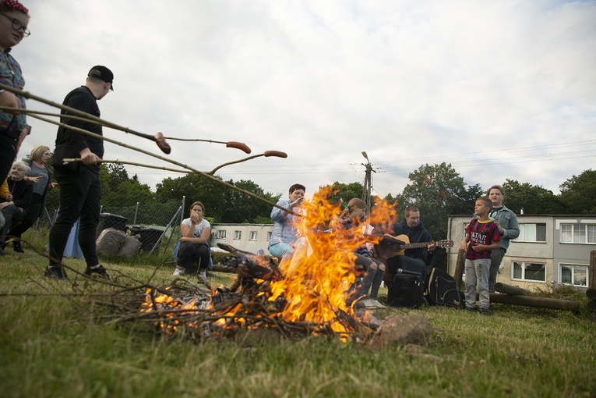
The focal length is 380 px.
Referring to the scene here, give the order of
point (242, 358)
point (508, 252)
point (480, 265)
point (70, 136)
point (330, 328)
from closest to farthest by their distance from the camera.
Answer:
1. point (242, 358)
2. point (330, 328)
3. point (70, 136)
4. point (480, 265)
5. point (508, 252)

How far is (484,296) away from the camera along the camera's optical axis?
6.85 meters

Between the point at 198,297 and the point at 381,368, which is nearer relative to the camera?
the point at 381,368

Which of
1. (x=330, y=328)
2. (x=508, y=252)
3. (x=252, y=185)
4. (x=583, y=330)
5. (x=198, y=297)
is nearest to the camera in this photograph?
(x=330, y=328)

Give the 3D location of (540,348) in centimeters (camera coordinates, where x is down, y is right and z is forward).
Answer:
(127, 206, 321)

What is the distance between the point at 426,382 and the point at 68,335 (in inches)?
76.6

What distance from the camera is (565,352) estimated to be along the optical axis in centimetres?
312

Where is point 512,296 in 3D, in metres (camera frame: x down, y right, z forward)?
(1.94, 4.28, 7.52)

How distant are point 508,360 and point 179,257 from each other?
7123 mm

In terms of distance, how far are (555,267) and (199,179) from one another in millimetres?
52323

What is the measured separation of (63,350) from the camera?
1.81 m

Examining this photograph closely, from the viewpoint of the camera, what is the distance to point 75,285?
119 inches

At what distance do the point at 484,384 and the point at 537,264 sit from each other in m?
36.1

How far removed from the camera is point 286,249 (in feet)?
18.2

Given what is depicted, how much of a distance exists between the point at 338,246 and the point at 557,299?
18.4 ft

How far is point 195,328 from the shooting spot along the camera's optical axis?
2469 mm

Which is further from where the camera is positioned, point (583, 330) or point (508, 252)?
point (508, 252)

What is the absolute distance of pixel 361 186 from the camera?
56750mm

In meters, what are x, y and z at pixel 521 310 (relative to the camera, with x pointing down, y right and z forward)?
(2.30, 4.64, 7.81)

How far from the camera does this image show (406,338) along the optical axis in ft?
9.46

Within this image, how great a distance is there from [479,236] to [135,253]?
8.31 meters

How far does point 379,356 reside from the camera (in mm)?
2412

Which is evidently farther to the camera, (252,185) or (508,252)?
(252,185)
